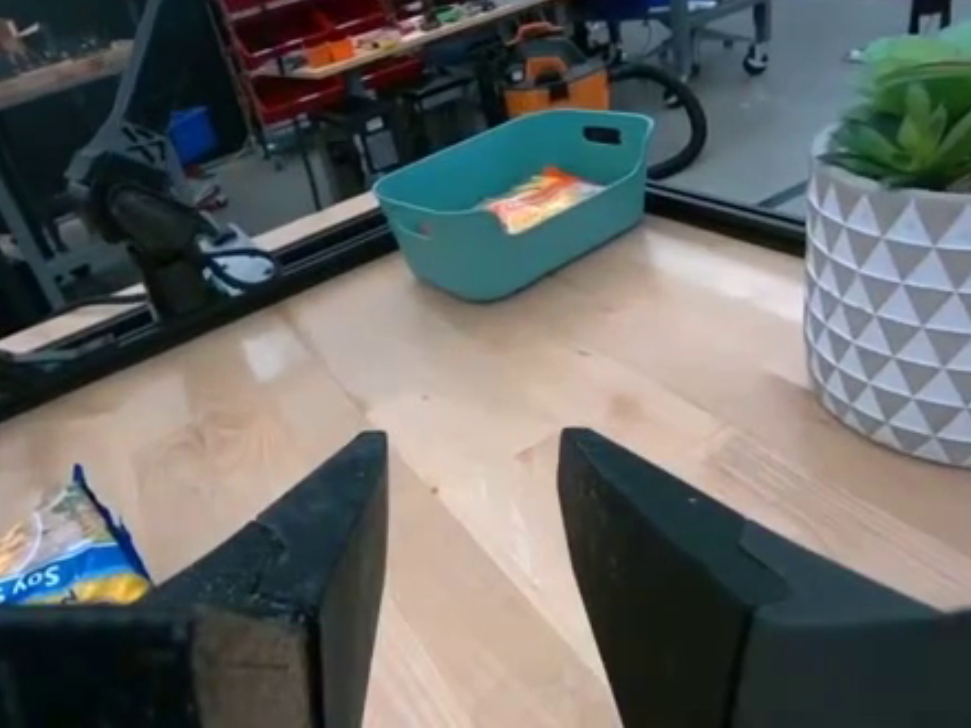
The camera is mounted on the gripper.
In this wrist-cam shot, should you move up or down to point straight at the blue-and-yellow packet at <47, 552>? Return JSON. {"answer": "down"}
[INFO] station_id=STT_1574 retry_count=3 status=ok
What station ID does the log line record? STT_1574
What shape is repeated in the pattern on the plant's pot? The pattern is made of repeated triangles.
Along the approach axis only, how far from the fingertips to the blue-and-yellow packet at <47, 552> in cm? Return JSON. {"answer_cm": 17.2}
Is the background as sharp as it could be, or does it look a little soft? The background looks a little soft, without crisp fine detail.
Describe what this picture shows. A dark two-fingered gripper is held over a light wooden table with a teal bin, a potted plant and a snack packet on it, with a workshop behind.
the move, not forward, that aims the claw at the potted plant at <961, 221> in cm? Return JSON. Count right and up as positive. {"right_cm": 18.3, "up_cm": 0.6}
